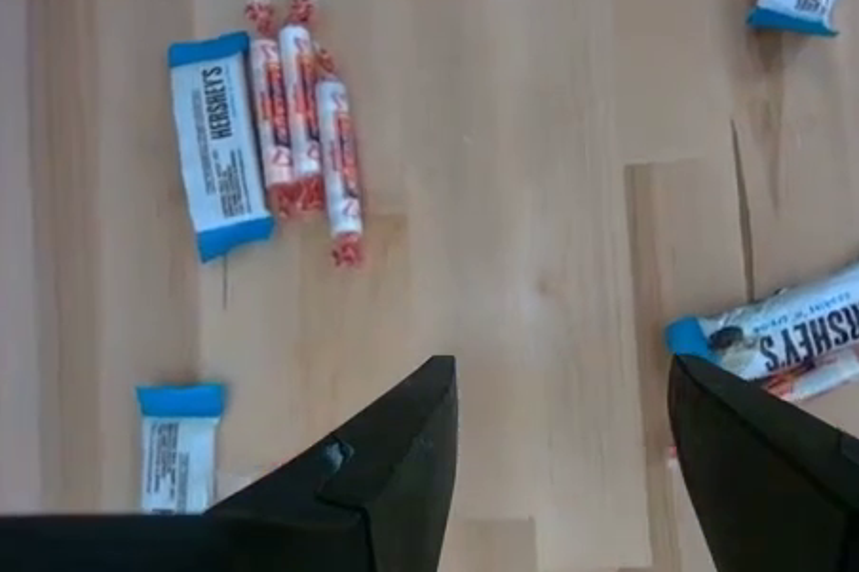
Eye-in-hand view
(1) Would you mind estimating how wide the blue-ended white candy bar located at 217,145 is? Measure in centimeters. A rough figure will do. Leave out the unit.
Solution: 3
